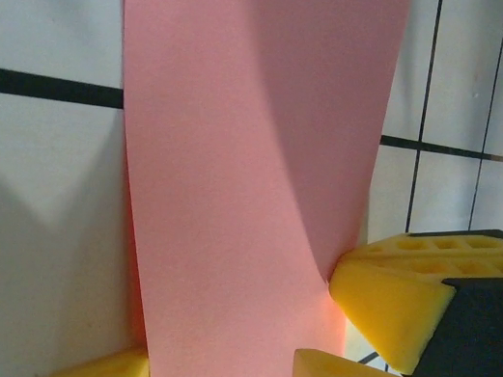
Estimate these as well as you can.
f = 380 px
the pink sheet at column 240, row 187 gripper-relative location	0.4 centimetres to the right / 3.6 centimetres up / 3.0 centimetres forward
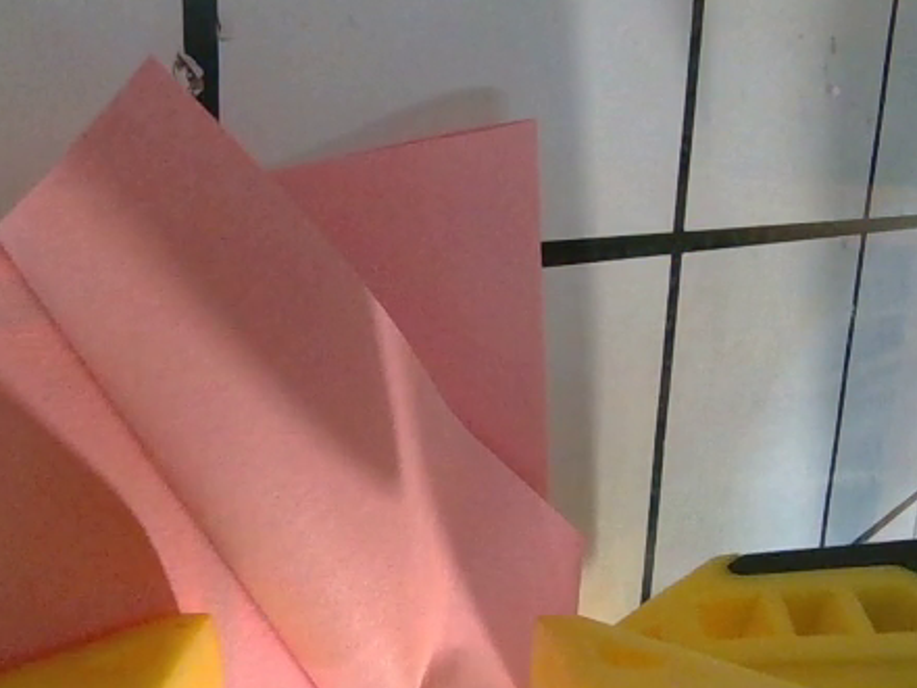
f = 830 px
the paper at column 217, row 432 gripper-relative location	1.6 centimetres to the left / 2.6 centimetres up / 0.6 centimetres forward
